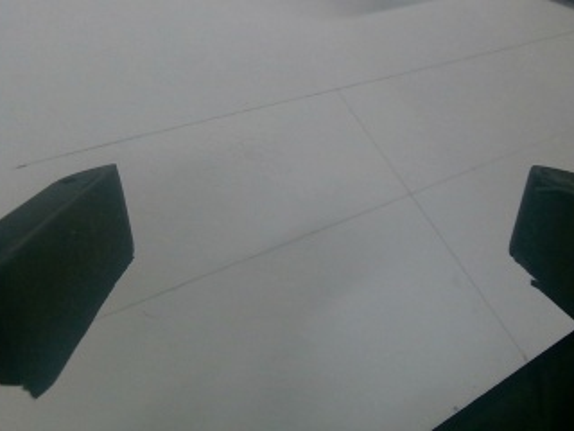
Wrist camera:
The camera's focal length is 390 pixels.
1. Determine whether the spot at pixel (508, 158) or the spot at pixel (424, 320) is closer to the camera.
The spot at pixel (424, 320)
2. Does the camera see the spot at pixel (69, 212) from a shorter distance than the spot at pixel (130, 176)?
Yes
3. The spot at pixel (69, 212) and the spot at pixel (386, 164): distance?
Approx. 20.6 cm
